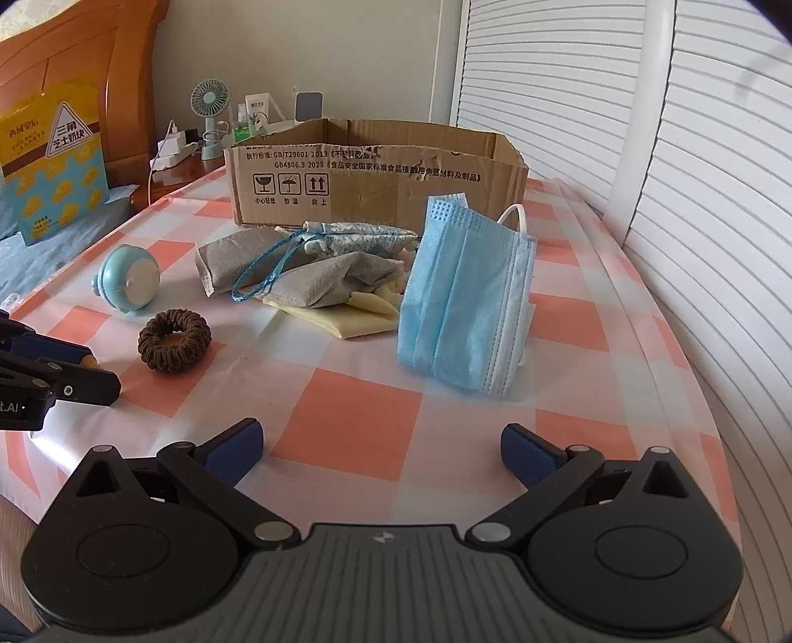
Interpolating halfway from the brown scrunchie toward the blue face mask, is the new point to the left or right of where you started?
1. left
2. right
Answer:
2
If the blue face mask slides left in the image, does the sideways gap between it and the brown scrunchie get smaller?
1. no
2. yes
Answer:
2
